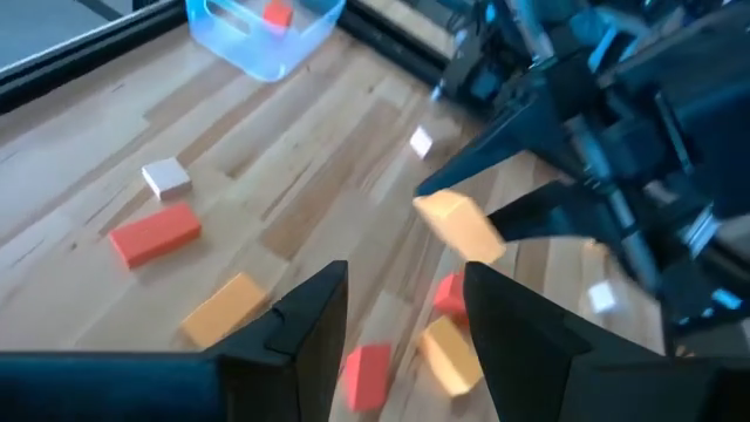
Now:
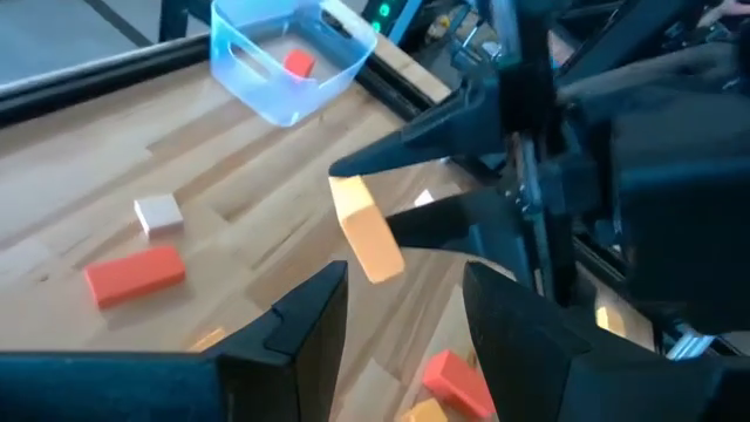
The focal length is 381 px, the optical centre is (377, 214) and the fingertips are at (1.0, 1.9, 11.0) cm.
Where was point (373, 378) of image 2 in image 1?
[386, 306]
